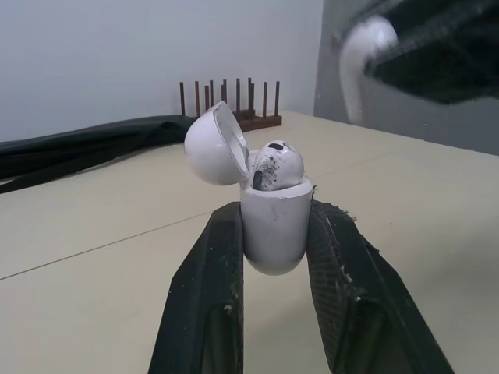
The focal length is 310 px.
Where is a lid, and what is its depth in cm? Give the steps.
Location: (217, 153)
Edges: (203, 114), (228, 184)
Size in the image = √((228 − 203)² + (184 − 114)²) = 74 px
Actual size ≈ 2.0 cm
Distance from the camera = focal length × actual size ÷ size in the image = 310 × 2.0 ÷ 74 = 8.4 cm
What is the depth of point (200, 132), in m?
0.079
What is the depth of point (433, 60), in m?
0.077
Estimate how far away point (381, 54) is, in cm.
8.0
